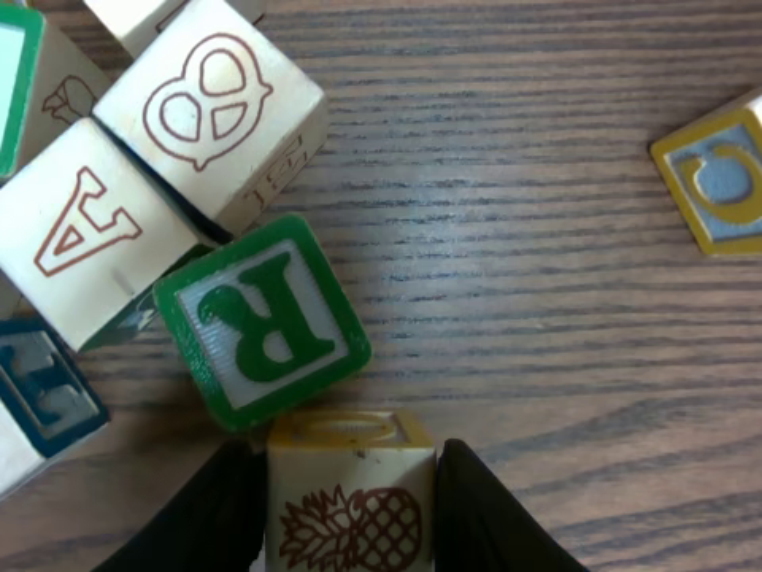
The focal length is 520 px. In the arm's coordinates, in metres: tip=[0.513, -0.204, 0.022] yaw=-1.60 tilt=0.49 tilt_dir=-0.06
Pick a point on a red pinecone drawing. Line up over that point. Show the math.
Red pinecone drawing: at (356, 531)
Where the gripper would land: (326, 469)
Error right in the picture ≈ 0.005 m
Error up in the picture ≈ -0.005 m
Picture right, in the arm's axes = (cos(yaw), sin(yaw)) = (cos(-1.60), sin(-1.60)) = (-0.029, -1.000)
Picture up, in the arm's axes = (-sin(yaw), cos(yaw)) = (1.000, -0.029)
Move = error right × picture right + error up × picture up = 0.005 × (-0.029, -1.000) + (-0.005) × (1.000, -0.029) = (-0.005, -0.005) m
Goal = tip + move = (0.513, -0.204) + (-0.005, -0.005) = (0.508, -0.209) m
Distance to move = √((-0.005)² + (-0.005)²) = 0.007 m
Already lined up (within 0.02 m)? 0.007 < 0.02, so yes
